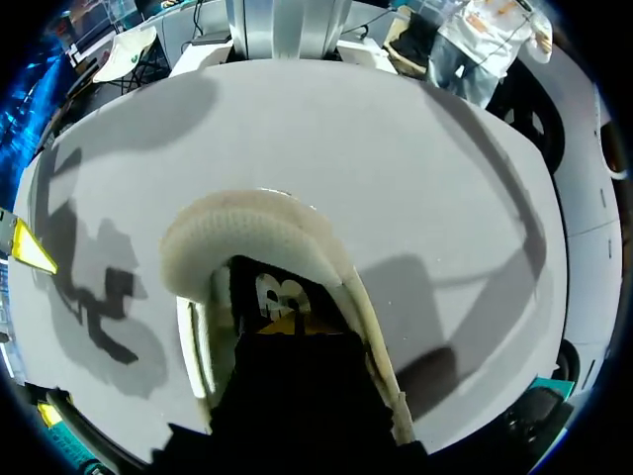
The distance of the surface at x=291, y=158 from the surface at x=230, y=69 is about 6.8 inches.
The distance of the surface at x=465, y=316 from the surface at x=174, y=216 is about 11.6 inches.
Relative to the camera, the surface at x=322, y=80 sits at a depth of 7.9 inches.
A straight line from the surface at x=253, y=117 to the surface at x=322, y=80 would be 4.0 inches long.
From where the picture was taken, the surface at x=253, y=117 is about 7.0 inches away.
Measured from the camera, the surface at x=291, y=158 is 6.8 inches away.
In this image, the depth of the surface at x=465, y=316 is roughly 6.4 inches.
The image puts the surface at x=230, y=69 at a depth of 7.5 inches.
